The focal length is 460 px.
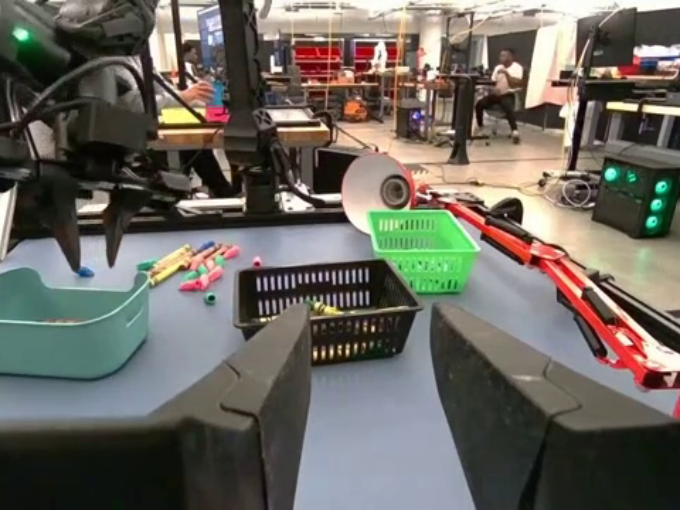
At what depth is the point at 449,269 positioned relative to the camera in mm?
505

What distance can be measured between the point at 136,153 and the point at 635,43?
4.16m

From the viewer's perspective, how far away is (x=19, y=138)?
356 mm

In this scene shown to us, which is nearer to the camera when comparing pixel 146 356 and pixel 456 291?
pixel 146 356

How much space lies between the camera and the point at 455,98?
4.42m

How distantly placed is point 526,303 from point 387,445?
0.27 m

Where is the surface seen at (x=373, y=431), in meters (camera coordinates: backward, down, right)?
(-0.323, 0.124, 0.023)

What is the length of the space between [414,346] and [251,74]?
0.45m

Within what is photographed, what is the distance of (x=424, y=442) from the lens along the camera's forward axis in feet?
1.03

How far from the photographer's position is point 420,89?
450.6cm

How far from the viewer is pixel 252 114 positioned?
665 mm

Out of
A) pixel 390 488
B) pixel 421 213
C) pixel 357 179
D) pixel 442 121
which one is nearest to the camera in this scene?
pixel 390 488

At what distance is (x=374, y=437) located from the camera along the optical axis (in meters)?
0.32

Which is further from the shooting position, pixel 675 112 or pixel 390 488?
pixel 675 112

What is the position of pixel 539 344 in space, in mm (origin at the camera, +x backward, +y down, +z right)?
(-429, 83, 184)

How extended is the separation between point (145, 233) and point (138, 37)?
14.13 inches

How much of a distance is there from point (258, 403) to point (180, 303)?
1.535ft

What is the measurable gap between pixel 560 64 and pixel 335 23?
2.08 meters

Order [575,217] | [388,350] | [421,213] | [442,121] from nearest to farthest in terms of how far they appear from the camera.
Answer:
1. [388,350]
2. [421,213]
3. [575,217]
4. [442,121]

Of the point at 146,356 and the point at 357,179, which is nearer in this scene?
the point at 146,356

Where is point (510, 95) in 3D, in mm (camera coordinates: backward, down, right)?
(-4483, -1538, 1646)

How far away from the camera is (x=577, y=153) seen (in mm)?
4099

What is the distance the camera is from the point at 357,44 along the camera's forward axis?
14.229 feet
